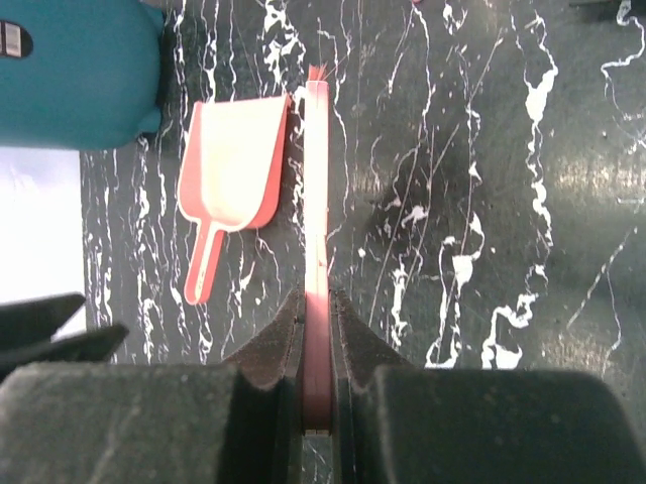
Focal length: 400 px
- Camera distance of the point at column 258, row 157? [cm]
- ~37.6 centimeters
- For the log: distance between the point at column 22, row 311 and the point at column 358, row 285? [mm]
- ~285 millimeters
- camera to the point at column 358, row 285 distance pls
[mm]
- ~312 millimeters
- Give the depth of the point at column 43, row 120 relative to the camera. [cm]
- ~40.2 centimeters
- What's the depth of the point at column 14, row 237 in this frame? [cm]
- ~65.6 centimeters
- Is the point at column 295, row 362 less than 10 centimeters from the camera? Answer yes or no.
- Yes
